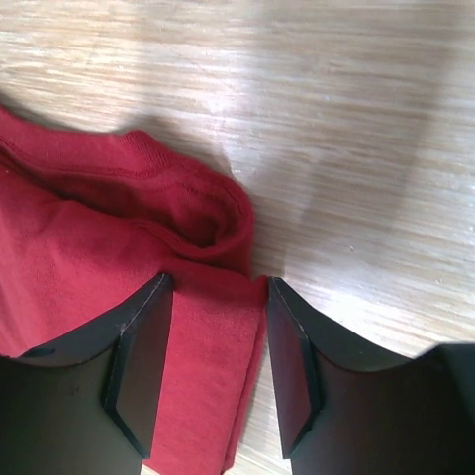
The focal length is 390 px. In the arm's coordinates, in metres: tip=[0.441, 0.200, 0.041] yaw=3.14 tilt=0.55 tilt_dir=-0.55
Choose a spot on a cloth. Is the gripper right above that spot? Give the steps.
Cloth: at (53, 222)
Where the gripper would land: (216, 283)
Offset right in the image ≈ -0.072 m
Offset up in the image ≈ 0.012 m
Image right, in the arm's axes = (cos(yaw), sin(yaw)) = (cos(3.14), sin(3.14)) = (-1.000, 0.002)
Image up, in the arm's axes = (-sin(yaw), cos(yaw)) = (-0.002, -1.000)
Move = offset right × image right + offset up × image up = -0.072 × (-1.000, 0.002) + 0.012 × (-0.002, -1.000) = (0.072, -0.012) m
New position = tip + move = (0.441, 0.200) + (0.072, -0.012) = (0.513, 0.188) m
Length of the move = √(0.072² + (-0.012)²) = 0.073 m
Lined up (within 0.02 m)? 0.073 ≥ 0.02, so no
